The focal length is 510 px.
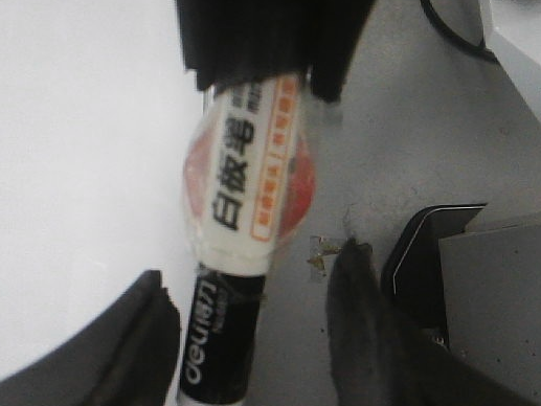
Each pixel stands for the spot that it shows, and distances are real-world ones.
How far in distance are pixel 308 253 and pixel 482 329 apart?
41.0 centimetres

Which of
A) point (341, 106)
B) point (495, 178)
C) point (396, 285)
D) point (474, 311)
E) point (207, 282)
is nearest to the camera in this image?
point (207, 282)

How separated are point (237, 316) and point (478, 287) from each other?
71.5cm

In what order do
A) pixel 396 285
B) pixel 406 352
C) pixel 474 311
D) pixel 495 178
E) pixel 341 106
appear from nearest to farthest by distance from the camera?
pixel 406 352 < pixel 474 311 < pixel 396 285 < pixel 495 178 < pixel 341 106

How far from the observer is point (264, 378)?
1.024 meters

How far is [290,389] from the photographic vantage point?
1.012 meters

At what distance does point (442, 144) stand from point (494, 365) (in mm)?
522

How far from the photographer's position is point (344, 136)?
1.131 meters

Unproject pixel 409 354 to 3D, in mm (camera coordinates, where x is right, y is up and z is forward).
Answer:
(23, -25, 86)

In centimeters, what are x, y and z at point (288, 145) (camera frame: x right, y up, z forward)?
(0.4, 1.1, 10.3)

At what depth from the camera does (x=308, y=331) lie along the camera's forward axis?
1.036 metres

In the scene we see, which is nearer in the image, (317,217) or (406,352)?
(406,352)

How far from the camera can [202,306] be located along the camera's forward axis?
10.9 cm

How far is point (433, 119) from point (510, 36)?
0.757 metres

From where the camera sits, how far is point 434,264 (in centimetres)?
91.1

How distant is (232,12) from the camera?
0.093 m

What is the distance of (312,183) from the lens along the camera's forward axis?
4.76 inches

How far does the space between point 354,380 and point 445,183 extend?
3.389 feet

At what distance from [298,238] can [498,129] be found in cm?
47.4

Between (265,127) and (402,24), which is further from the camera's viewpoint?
(402,24)

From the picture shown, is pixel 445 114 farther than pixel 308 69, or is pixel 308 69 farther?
pixel 445 114

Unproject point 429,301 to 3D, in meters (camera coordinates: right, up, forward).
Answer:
(0.272, -0.169, 0.900)

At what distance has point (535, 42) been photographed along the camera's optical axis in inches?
14.89
